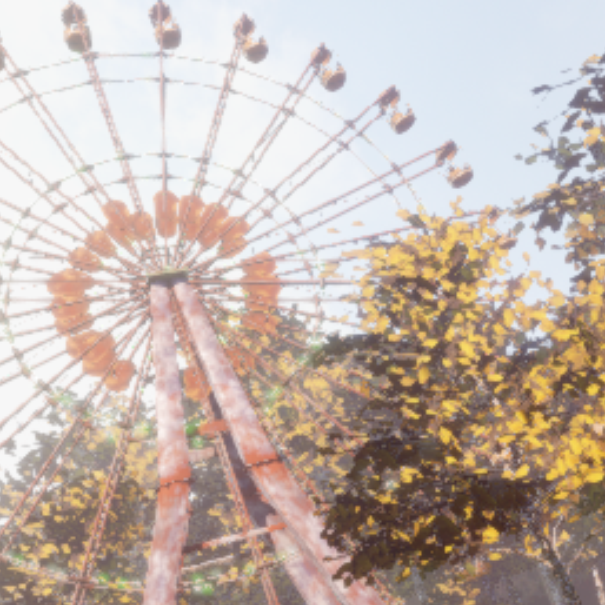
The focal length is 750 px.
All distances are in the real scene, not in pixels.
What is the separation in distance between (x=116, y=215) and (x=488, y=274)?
1000 inches

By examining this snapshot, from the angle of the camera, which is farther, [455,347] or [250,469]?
[250,469]

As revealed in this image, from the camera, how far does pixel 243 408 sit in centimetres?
3714

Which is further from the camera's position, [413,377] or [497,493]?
[413,377]

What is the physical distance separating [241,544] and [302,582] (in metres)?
27.1

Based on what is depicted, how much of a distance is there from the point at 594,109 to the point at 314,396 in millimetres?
47042

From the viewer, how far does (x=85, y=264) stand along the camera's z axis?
4255 centimetres

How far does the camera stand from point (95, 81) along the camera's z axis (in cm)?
5060

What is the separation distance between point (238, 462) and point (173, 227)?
15026 millimetres

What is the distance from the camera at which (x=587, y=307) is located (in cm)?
2588

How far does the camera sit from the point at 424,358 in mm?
26977

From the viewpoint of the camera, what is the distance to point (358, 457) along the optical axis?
22.9 meters

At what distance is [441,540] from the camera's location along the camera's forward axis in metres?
21.8

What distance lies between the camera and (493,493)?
2071cm

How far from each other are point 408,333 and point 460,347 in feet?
6.49

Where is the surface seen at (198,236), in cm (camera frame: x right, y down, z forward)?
(-584, -345, 4447)

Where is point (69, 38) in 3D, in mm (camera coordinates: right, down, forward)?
(-14595, -16164, 51301)

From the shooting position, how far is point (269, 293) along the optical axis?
43.4m

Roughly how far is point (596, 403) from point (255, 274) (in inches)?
846

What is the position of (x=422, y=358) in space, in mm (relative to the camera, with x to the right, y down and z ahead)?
(4376, 2175, 27012)

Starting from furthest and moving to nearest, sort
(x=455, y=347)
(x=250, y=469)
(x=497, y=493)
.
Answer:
(x=250, y=469)
(x=455, y=347)
(x=497, y=493)

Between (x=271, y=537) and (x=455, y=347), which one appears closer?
(x=455, y=347)

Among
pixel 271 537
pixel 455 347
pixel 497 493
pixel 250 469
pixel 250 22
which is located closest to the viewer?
pixel 497 493
